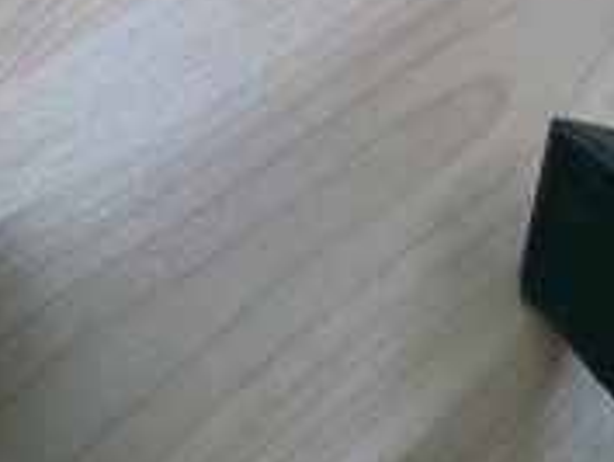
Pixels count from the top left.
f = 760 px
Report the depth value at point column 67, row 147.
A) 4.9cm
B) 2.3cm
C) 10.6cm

C

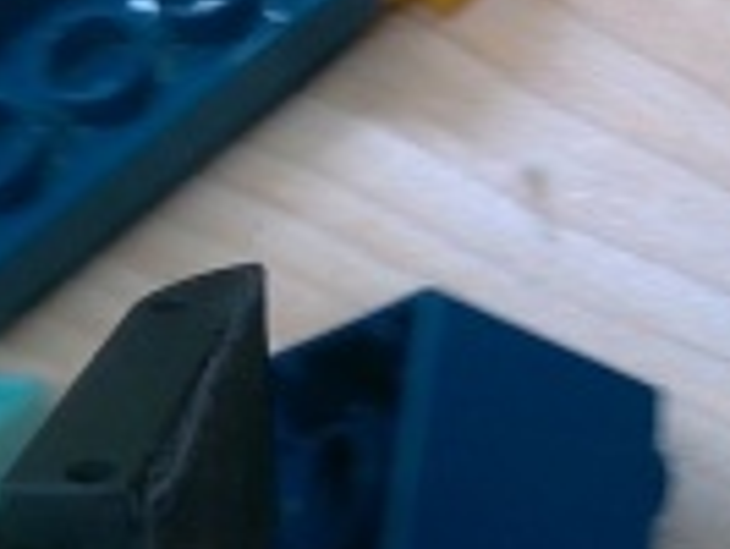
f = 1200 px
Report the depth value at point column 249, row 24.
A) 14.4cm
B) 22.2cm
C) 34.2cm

A

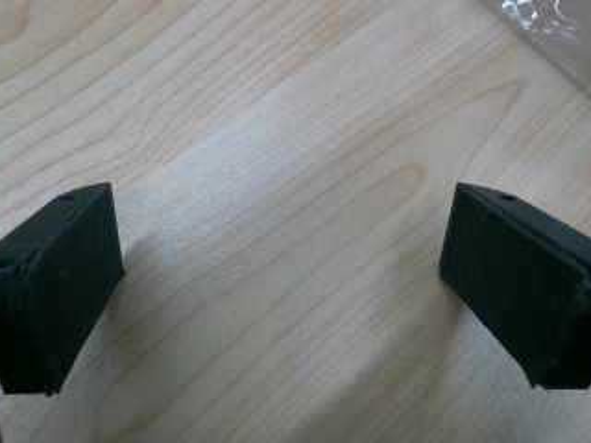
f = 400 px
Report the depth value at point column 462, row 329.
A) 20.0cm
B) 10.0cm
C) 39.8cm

B

